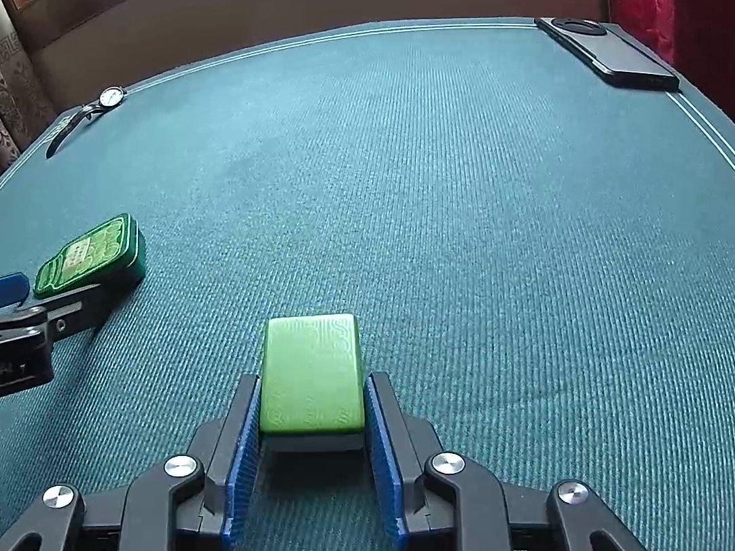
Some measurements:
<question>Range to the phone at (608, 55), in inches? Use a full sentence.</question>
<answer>In this image, the depth of the phone at (608, 55) is roughly 9.6 inches.</answer>
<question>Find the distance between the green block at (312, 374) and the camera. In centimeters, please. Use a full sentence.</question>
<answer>The depth of the green block at (312, 374) is 11.5 centimeters.</answer>
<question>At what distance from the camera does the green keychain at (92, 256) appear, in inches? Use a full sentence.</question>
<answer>Relative to the camera, the green keychain at (92, 256) sits at a depth of 7.4 inches.</answer>
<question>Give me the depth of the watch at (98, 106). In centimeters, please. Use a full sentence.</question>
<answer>Along the camera's viewing axis, the watch at (98, 106) is 43.0 centimeters out.</answer>
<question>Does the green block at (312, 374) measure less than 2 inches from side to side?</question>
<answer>Yes</answer>
